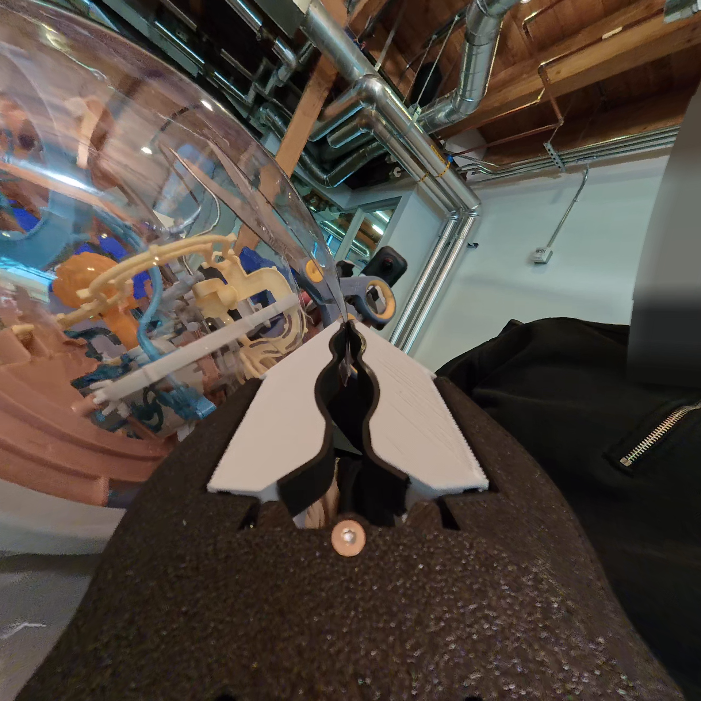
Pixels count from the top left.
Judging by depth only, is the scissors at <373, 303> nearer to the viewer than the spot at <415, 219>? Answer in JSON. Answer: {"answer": true}
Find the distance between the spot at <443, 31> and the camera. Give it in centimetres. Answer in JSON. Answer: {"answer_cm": 252.8}
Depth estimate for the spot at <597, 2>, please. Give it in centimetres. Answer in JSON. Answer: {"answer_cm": 196.9}
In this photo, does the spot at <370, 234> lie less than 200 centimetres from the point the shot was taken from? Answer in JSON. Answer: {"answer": false}
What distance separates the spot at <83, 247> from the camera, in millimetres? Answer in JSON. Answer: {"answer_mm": 114}
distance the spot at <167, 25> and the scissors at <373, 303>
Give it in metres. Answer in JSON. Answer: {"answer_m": 5.173}
